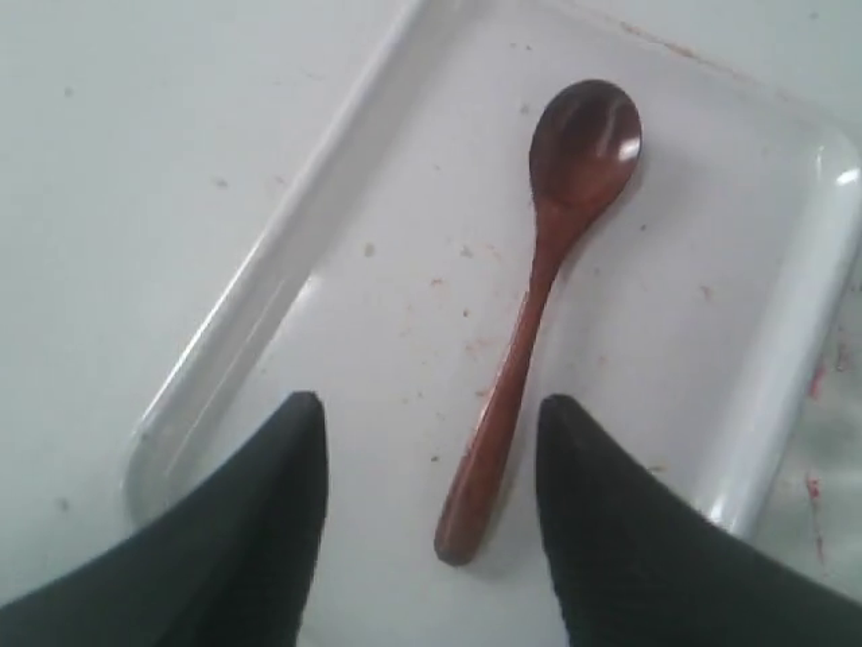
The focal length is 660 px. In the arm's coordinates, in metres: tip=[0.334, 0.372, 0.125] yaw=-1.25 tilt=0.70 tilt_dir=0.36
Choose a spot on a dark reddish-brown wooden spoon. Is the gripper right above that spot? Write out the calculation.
Dark reddish-brown wooden spoon: at (585, 151)
Spot straight below the gripper: (430, 499)
Gap right in the image ≈ 0.056 m
Gap up in the image ≈ 0.125 m
Image right, in the arm's axes = (cos(yaw), sin(yaw)) = (cos(-1.25), sin(-1.25)) = (0.315, -0.949)
Image up, in the arm's axes = (-sin(yaw), cos(yaw)) = (0.949, 0.315)
Move = gap right * image right + gap up * image up = 0.056 * (0.315, -0.949) + 0.125 * (0.949, 0.315) = (0.136, -0.014) m
Goal = tip + move = (0.334, 0.372) + (0.136, -0.014) = (0.470, 0.358) m
Length of the move = sqrt(0.136^2 + (-0.014)^2) = 0.137 m
Lined up (within 0.02 m)? 0.137 >= 0.02, so no
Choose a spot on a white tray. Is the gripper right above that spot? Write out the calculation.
White tray: at (690, 310)
Spot straight below the gripper: (430, 499)
Gap right in the image ≈ 0.096 m
Gap up in the image ≈ 0.069 m
Image right, in the arm's axes = (cos(yaw), sin(yaw)) = (cos(-1.25), sin(-1.25)) = (0.315, -0.949)
Image up, in the arm's axes = (-sin(yaw), cos(yaw)) = (0.949, 0.315)
Move = gap right * image right + gap up * image up = 0.096 * (0.315, -0.949) + 0.069 * (0.949, 0.315) = (0.096, -0.069) m
Goal = tip + move = (0.334, 0.372) + (0.096, -0.069) = (0.430, 0.303) m
Length of the move = sqrt(0.096^2 + (-0.069)^2) = 0.118 m
Lined up (within 0.02 m)? 0.118 >= 0.02, so no
